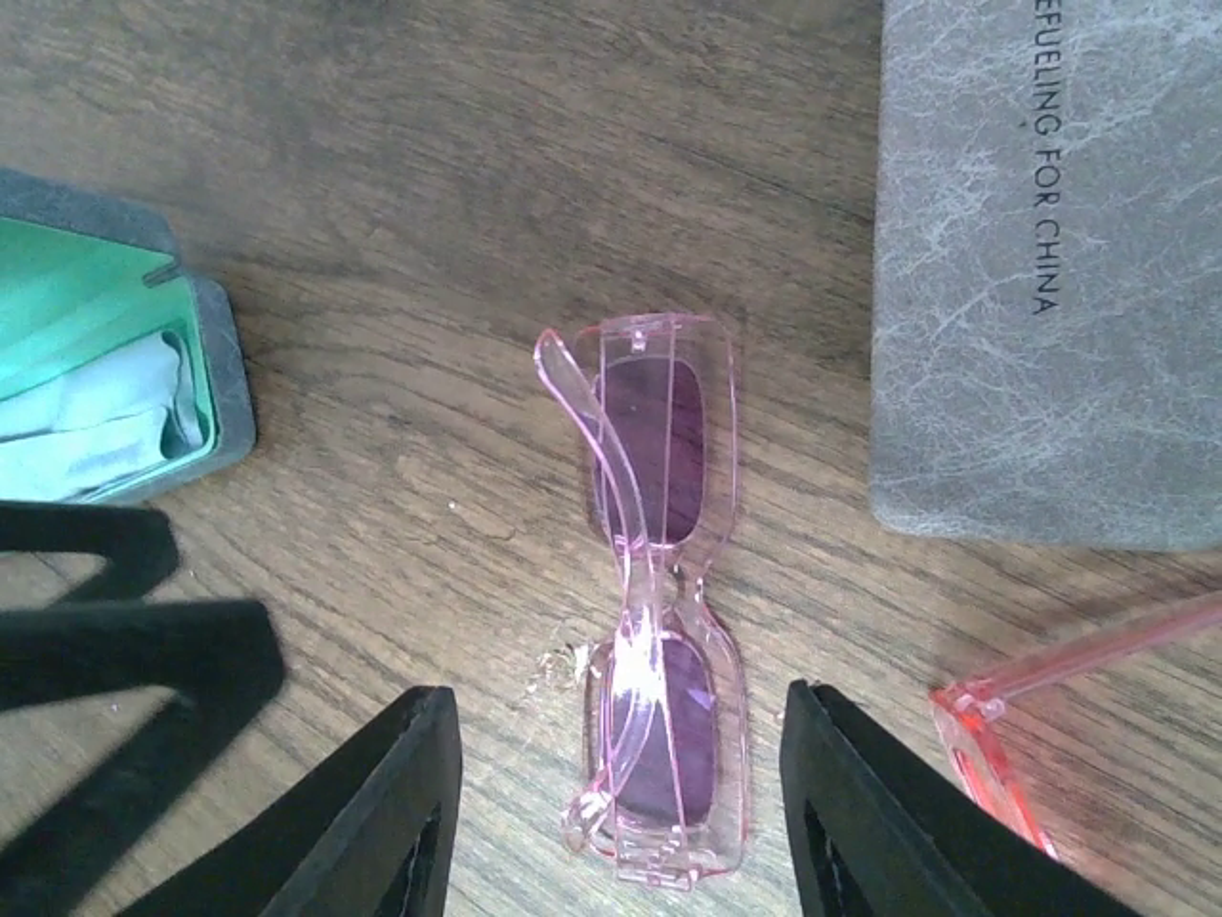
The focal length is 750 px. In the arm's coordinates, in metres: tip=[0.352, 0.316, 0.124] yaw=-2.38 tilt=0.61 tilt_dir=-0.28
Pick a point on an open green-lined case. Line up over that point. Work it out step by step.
Open green-lined case: at (96, 392)
Where the gripper would land: (755, 618)
Error right in the picture ~ -0.239 m
Error up in the picture ~ 0.072 m
Picture right, in the arm's axes = (cos(yaw), sin(yaw)) = (cos(-2.38), sin(-2.38)) = (-0.724, -0.690)
Picture up, in the arm's axes = (-sin(yaw), cos(yaw)) = (0.690, -0.724)
Move = error right * picture right + error up * picture up = -0.239 * (-0.724, -0.690) + 0.072 * (0.690, -0.724) = (0.223, 0.113) m
Target = tip + move = (0.352, 0.316) + (0.223, 0.113) = (0.575, 0.429) m
Distance to move = sqrt(0.223**2 + 0.113**2) = 0.250 m
Already lined up (within 0.02 m)? 0.250 >= 0.02, so no
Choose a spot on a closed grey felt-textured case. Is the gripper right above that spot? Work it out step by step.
Closed grey felt-textured case: at (1041, 268)
Where the gripper would land: (755, 618)
Error right in the picture ~ 0.064 m
Error up in the picture ~ 0.076 m
Picture right, in the arm's axes = (cos(yaw), sin(yaw)) = (cos(-2.38), sin(-2.38)) = (-0.724, -0.690)
Picture up, in the arm's axes = (-sin(yaw), cos(yaw)) = (0.690, -0.724)
Move = error right * picture right + error up * picture up = 0.064 * (-0.724, -0.690) + 0.076 * (0.690, -0.724) = (0.006, -0.099) m
Target = tip + move = (0.352, 0.316) + (0.006, -0.099) = (0.358, 0.217) m
Distance to move = sqrt(0.006**2 + (-0.099)**2) = 0.099 m
Lined up (within 0.02 m)? 0.099 >= 0.02, so no
